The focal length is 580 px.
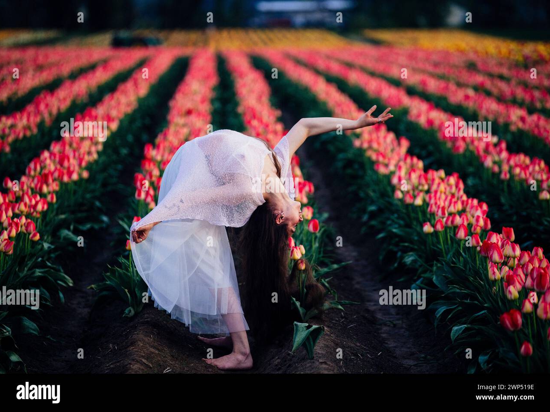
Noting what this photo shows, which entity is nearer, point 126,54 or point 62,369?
point 62,369

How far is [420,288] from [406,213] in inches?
45.3

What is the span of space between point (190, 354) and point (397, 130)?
8659 millimetres

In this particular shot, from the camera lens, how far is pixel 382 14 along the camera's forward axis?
234 feet

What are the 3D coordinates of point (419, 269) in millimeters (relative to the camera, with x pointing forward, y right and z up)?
(5156, 1290, -564)

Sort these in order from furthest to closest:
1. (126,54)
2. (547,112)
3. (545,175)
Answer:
(126,54)
(547,112)
(545,175)

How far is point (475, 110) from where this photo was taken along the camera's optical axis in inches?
463

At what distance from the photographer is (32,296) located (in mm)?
4575

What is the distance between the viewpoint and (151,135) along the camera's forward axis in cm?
1232

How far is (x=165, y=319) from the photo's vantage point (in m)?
4.49

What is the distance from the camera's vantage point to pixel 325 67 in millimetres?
20765

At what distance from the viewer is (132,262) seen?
4633mm

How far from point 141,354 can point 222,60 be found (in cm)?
2538

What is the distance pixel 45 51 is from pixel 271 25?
55.9 meters

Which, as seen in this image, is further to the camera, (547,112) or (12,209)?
(547,112)

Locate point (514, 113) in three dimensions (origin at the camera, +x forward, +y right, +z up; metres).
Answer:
(9.55, 3.96, 1.54)

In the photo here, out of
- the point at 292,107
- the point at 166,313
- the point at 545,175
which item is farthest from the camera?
the point at 292,107

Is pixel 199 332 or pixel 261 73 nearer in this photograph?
pixel 199 332

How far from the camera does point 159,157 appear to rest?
684 cm

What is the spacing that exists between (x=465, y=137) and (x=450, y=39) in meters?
39.5

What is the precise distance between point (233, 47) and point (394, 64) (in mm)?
24180

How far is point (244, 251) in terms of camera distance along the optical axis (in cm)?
402

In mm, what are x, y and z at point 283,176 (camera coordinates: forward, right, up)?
(4145, 62, 212)
